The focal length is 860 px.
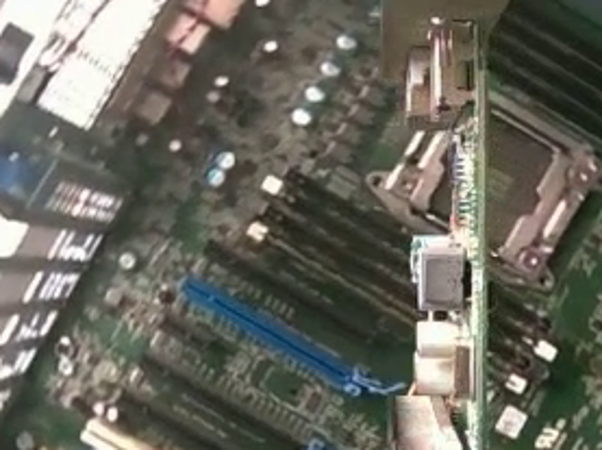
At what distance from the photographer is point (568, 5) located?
1.339ft

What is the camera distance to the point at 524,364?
1.295 feet

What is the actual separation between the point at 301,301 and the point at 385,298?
40 mm

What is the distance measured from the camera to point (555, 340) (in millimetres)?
399

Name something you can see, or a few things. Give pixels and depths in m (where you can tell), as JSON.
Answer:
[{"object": "gpu", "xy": [440, 425]}, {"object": "motherboard", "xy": [246, 270], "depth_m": 0.410}]

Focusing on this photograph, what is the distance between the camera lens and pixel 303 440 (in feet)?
1.33

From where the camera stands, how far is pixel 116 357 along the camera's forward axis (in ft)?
1.37

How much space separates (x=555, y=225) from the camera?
1.311 feet

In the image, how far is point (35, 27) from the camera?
0.898ft

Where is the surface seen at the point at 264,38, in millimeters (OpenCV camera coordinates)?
(-16, -88, 420)

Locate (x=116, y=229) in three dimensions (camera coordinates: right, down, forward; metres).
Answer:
(-0.087, 0.003, 0.422)

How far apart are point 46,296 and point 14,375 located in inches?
1.74

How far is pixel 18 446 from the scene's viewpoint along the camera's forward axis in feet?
1.37

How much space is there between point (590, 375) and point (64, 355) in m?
0.25

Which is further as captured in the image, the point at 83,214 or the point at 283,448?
the point at 283,448

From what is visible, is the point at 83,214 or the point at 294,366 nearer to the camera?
the point at 83,214

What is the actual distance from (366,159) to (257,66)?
0.07 metres
